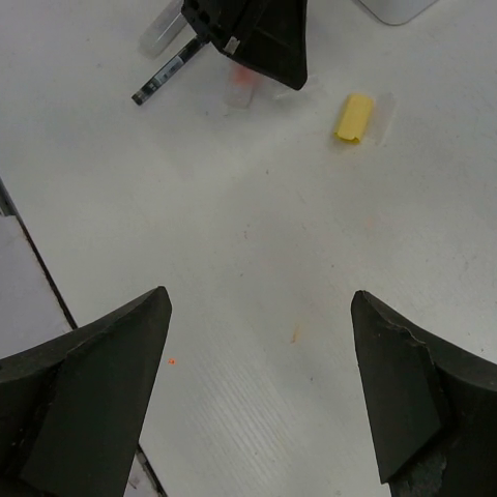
Input: Quick sanity check: is the black pen closer than 70 centimetres to the end effector tips?
Output: yes
